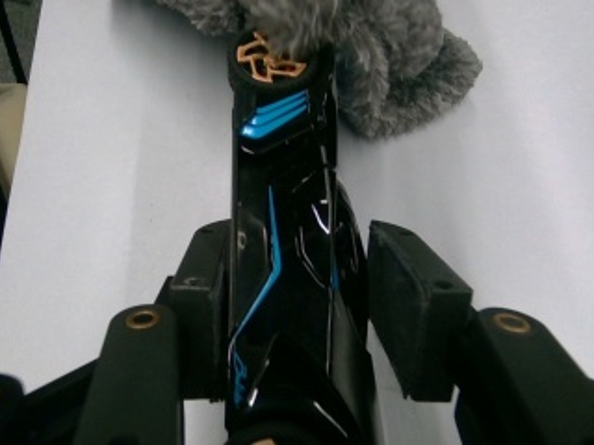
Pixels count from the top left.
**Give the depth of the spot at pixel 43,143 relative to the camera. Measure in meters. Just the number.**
0.151

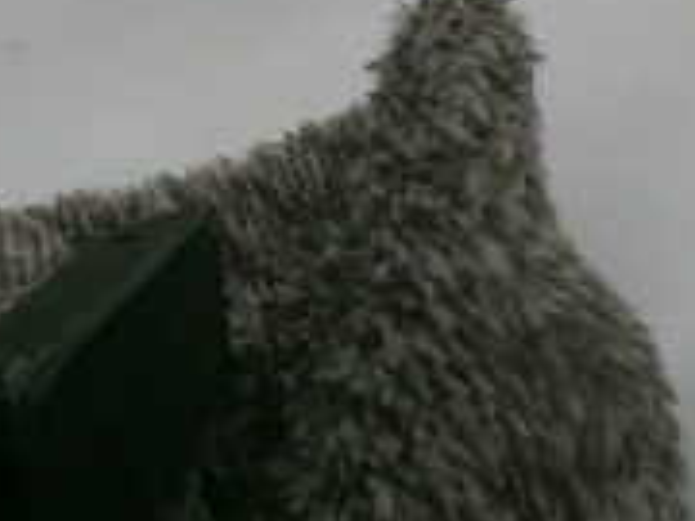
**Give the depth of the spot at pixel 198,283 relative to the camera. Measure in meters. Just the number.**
0.093

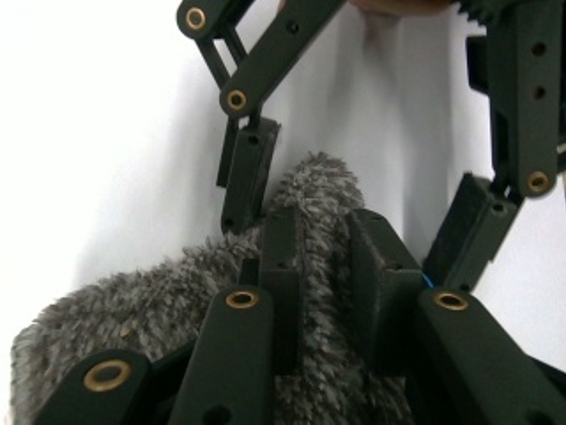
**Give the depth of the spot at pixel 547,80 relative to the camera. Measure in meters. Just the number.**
0.087

